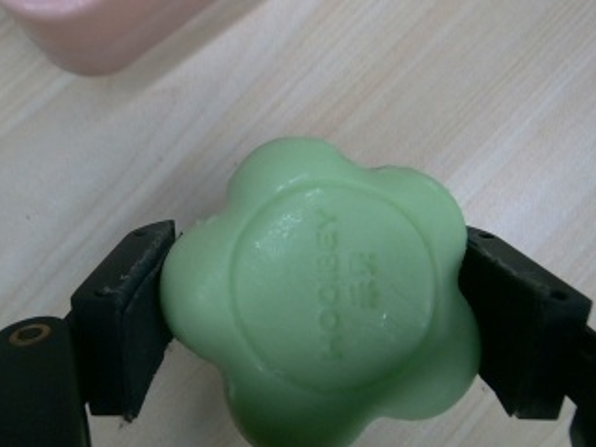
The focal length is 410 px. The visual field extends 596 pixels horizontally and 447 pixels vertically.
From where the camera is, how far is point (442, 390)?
0.254 feet

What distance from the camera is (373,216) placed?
7.5 cm

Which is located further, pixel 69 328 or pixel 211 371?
pixel 211 371

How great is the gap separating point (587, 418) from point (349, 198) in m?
0.053

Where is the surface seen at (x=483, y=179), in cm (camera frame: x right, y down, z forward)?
(6.7, -1.6, 15.0)

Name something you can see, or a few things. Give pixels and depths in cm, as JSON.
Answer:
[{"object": "soap", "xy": [323, 297], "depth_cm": 7.2}, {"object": "dish", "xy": [101, 32], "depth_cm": 11.4}]

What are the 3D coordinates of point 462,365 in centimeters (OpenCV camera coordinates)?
(3.1, 2.7, 7.9)

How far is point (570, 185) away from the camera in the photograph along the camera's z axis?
0.507ft

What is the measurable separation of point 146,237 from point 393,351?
5.4 centimetres

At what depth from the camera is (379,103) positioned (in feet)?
0.480

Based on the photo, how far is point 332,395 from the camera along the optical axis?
0.072 metres

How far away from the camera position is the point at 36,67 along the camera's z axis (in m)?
0.131

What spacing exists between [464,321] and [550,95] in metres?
0.116

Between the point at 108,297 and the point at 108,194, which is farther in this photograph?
the point at 108,194

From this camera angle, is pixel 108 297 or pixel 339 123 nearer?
pixel 108 297

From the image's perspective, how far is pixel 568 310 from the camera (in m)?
0.069

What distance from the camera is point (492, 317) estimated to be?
8.1 cm

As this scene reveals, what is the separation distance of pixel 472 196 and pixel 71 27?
0.139 m
